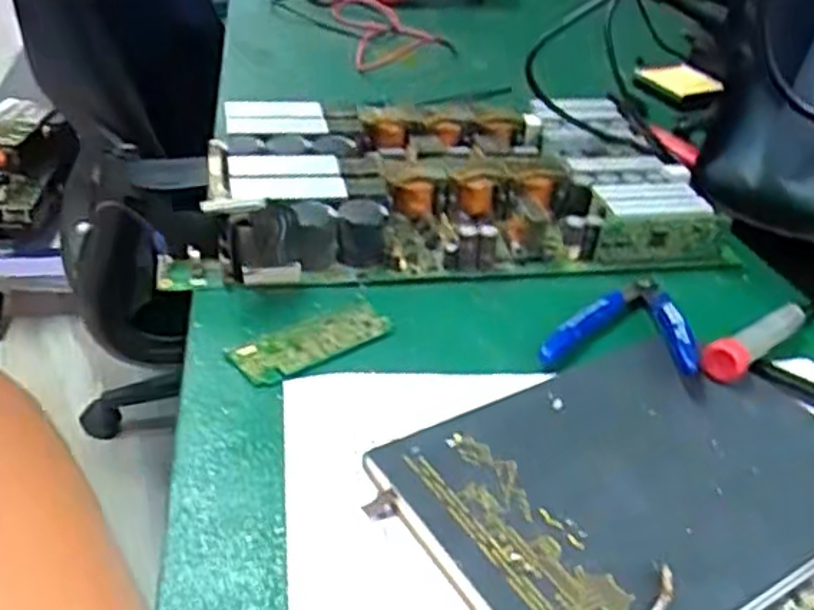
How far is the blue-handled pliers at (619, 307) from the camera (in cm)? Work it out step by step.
Opposite edges: (539, 348), (700, 354)
Real size across the line of sight: about 8.9 cm
Size in pixels = sqrt((700 - 539)^2 + (354 - 348)^2) = 161 px
Focal length: about 820 px
Depth = focal length * real size / size in pixels = 820 * 8.9 / 161 = 45.3 cm
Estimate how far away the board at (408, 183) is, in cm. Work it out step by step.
Opposite edges: (155, 270), (730, 252)
Real size across the line of sight: about 39.4 cm
Size in pixels = sqrt((730 - 155)^2 + (270 - 252)^2) = 575 px
Depth = focal length * real size / size in pixels = 820 * 39.4 / 575 = 56.2 cm
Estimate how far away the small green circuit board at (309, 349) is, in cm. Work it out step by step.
Opposite edges: (239, 372), (381, 314)
Real size across the line of sight: about 8.1 cm
Size in pixels = sqrt((381 - 239)^2 + (372 - 314)^2) = 153 px
Depth = focal length * real size / size in pixels = 820 * 8.1 / 153 = 43.4 cm
